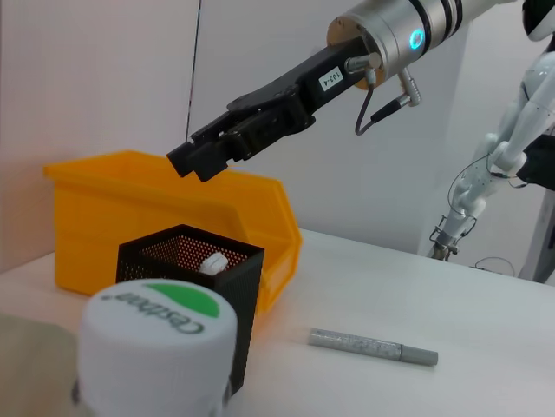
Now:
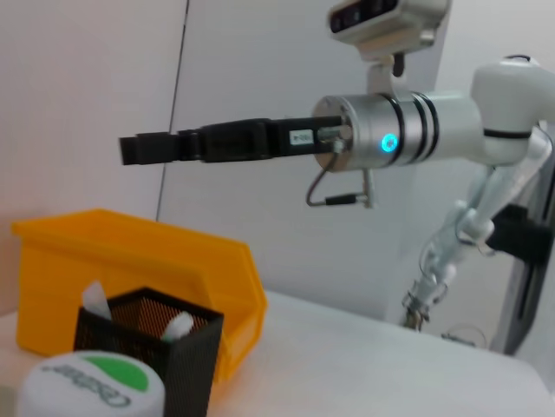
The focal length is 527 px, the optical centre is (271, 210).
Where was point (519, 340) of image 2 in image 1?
[549, 270]
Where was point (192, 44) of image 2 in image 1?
out of view
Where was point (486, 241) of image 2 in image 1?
[518, 174]
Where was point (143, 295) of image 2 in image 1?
[181, 233]
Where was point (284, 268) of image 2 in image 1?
[313, 205]
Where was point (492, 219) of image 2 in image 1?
[525, 151]
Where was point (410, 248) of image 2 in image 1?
[438, 182]
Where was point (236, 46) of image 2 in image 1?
out of view
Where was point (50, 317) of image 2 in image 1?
[89, 257]
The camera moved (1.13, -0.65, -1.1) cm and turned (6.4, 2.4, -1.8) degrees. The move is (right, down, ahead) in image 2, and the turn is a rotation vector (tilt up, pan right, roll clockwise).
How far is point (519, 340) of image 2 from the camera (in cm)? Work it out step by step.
Same point in image 1: (549, 270)
Lens distortion: small
Corrected for the turn = (549, 270) rotated by (-6.4, -2.4, 1.8) degrees = (524, 337)
Disparity in x = 524 − 519 = 5 px, too small to triangulate
Depth ≈ 185.2 cm
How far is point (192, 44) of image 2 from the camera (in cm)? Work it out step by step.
Same point in image 1: out of view, so can't triangulate
Depth ≈ 81.8 cm
